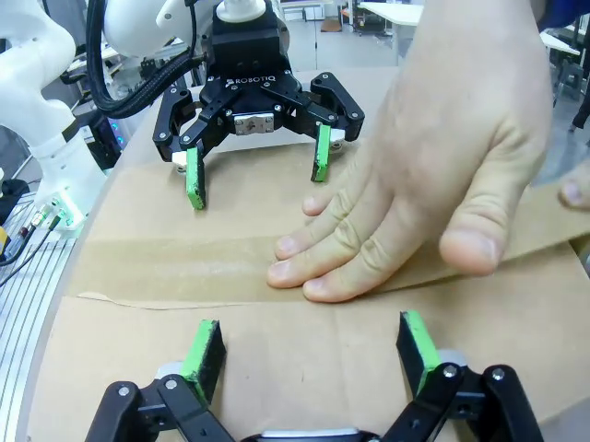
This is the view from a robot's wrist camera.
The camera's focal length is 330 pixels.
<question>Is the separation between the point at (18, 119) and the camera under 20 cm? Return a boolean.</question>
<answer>False</answer>
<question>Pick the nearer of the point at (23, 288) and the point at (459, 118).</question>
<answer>point at (459, 118)</answer>
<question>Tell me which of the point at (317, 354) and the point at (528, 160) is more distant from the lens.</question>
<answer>point at (317, 354)</answer>
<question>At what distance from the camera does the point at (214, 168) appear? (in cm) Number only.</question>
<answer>26.6</answer>
